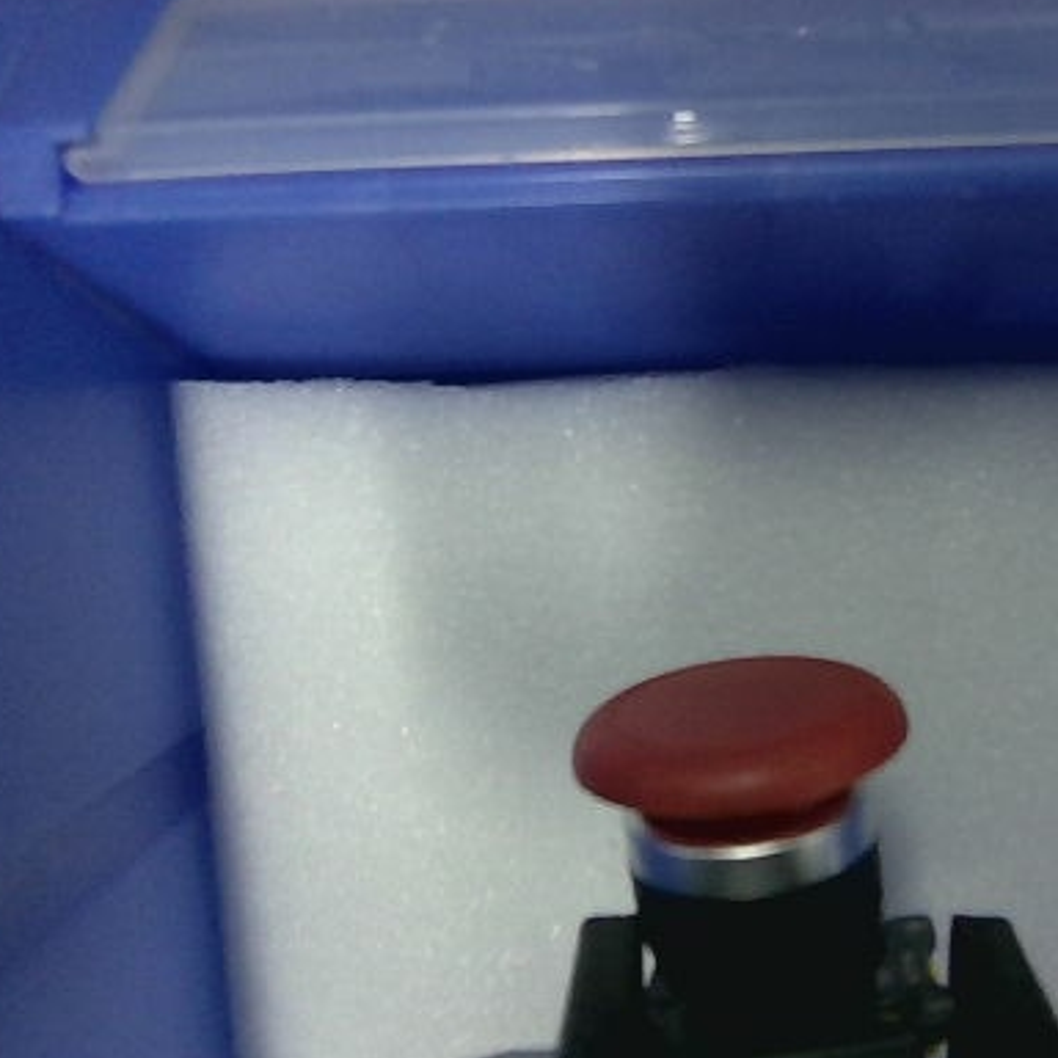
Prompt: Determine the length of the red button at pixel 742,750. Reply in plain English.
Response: around 1.6 inches

